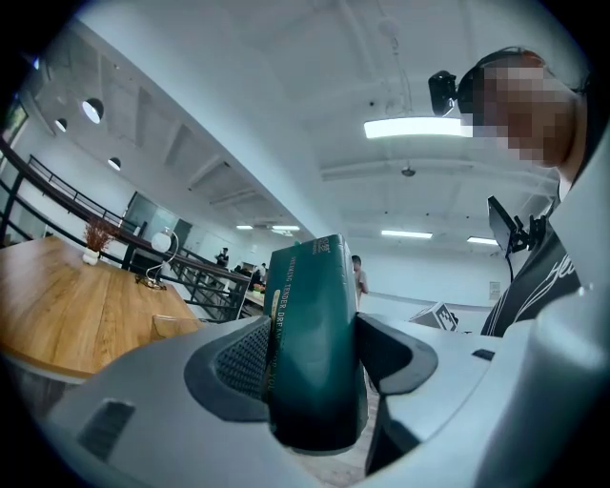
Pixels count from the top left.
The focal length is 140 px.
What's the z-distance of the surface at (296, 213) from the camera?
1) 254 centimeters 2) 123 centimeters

1

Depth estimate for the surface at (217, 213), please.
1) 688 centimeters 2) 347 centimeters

1

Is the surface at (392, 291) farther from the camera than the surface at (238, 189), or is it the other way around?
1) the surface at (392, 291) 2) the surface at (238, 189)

2

